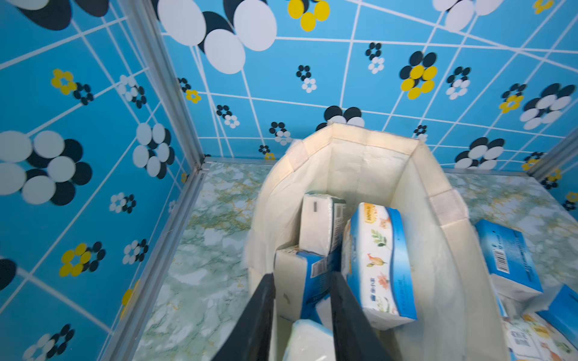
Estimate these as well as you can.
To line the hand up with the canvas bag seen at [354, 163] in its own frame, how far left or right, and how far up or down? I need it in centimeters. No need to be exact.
10 centimeters to the right; 7 centimeters down.

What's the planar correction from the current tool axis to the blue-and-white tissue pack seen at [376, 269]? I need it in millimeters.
96 millimeters to the right; 128 millimeters down.

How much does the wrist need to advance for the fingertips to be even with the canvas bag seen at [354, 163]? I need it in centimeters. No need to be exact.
About 27 centimeters.

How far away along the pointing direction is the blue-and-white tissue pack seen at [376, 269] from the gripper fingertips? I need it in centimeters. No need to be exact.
About 11 centimeters.

